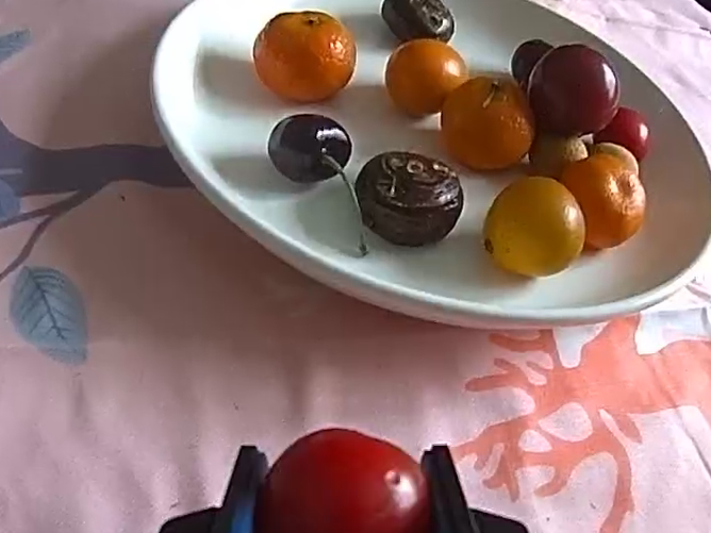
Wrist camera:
Suppose one were moved onto the camera's line of sight to the other, both keeping their distances. Which of the dark cherry @ (308,147) or the red fruit @ (343,502) would do the blocking? -> the red fruit
With y measured upward from the image's bottom edge, is the y of the dark cherry @ (308,147) less than the y of the red fruit @ (343,502)? -> no
Would the camera flash's light be weaker by the time it reached the dark cherry @ (308,147) than at the red fruit @ (343,502)? -> yes
Panning which way, left or right, would be a mistake if you want the plate @ (213,103) centred in the shot? -> right
